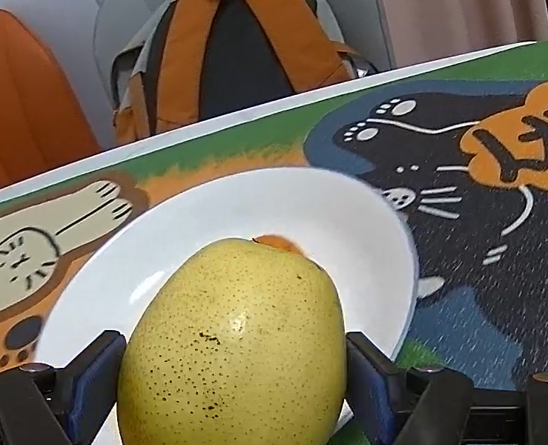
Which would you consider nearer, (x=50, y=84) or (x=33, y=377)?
(x=33, y=377)

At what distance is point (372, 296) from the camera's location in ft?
0.84

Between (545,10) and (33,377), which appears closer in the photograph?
(33,377)

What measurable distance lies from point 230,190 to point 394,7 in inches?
50.34

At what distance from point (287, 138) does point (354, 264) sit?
182 millimetres

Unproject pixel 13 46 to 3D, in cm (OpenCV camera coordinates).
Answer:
(-51.6, -35.2, 98.0)

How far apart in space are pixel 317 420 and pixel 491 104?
1.049 ft

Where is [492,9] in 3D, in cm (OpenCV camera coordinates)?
(62.6, -59.3, 139.6)

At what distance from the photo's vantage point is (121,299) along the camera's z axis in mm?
320

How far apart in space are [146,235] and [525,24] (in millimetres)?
1467

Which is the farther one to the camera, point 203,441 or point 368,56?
point 368,56

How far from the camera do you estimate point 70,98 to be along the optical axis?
100.8 centimetres

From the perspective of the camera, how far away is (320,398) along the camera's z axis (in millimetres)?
119

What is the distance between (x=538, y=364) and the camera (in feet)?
0.72

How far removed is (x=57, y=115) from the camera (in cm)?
102.4

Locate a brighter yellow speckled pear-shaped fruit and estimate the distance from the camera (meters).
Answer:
(233, 372), 0.112 meters

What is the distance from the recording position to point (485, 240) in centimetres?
28.4

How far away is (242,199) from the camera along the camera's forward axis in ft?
1.10
